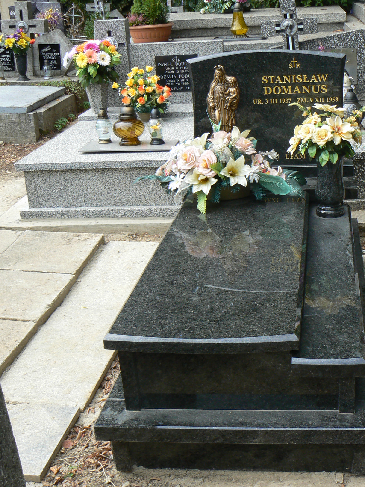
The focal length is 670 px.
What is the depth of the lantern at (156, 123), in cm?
480.4
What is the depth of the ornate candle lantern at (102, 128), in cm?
466.5
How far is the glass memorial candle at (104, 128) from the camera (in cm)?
466.5
